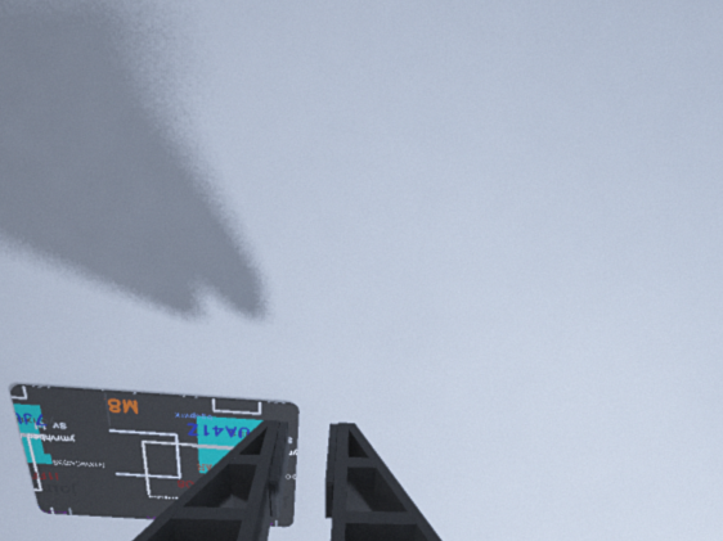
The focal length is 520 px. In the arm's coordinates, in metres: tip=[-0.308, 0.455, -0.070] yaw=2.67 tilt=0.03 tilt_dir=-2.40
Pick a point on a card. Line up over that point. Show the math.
Card: pixel (135, 446)
Spot straight below the gripper: (317, 371)
Error right in the picture ≈ -0.057 m
Error up in the picture ≈ -0.030 m
Picture right, in the arm's axes = (cos(yaw), sin(yaw)) = (cos(2.67), sin(2.67)) = (-0.891, 0.454)
Picture up, in the arm's axes = (-sin(yaw), cos(yaw)) = (-0.454, -0.891)
Move = error right × picture right + error up × picture up = -0.057 × (-0.891, 0.454) + (-0.030) × (-0.454, -0.891) = (0.064, 0.001) m
Goal = tip + move = (-0.308, 0.455) + (0.064, 0.001) = (-0.244, 0.456) m
Distance to move = √(0.064² + 0.001²) = 0.064 m
Lined up already (within 0.02 m)? 0.064 ≥ 0.02, so no
